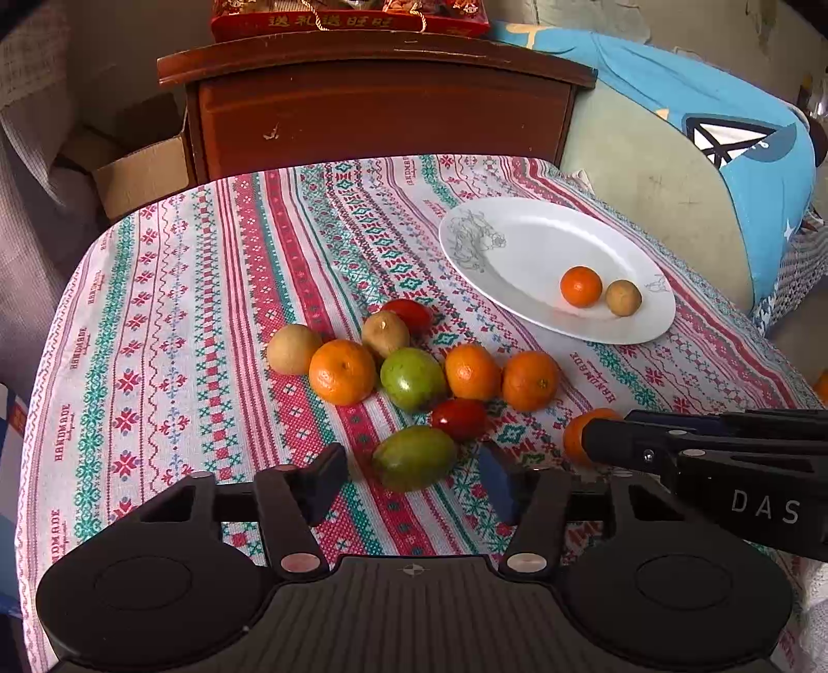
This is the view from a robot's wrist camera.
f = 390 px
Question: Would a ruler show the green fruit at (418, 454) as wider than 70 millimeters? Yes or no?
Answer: no

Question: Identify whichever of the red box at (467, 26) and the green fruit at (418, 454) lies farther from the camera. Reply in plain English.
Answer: Given the red box at (467, 26) and the green fruit at (418, 454), the farther one from the lens is the red box.

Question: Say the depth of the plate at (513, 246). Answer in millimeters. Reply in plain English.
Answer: Looking through the camera, the plate at (513, 246) is about 305 millimeters away.

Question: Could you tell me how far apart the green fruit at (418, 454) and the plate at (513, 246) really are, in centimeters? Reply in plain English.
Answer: The 3D distance between the green fruit at (418, 454) and the plate at (513, 246) comes to 21.5 centimeters.

